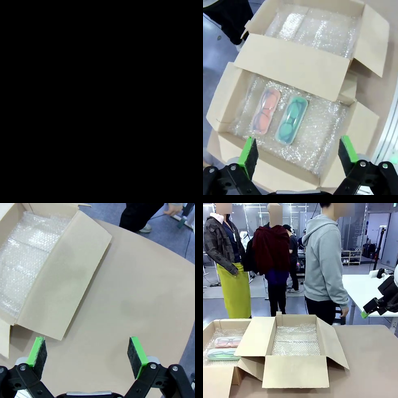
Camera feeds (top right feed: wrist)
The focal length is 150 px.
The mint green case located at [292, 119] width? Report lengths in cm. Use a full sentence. The span of the mint green case located at [292, 119] from edge to edge is 6.5 cm.
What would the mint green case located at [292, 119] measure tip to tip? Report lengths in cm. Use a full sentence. The span of the mint green case located at [292, 119] along its longest direction is 16.5 cm.
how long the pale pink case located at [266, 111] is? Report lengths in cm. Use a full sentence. A ruler laid along the pale pink case located at [266, 111] would read about 16.9 cm.
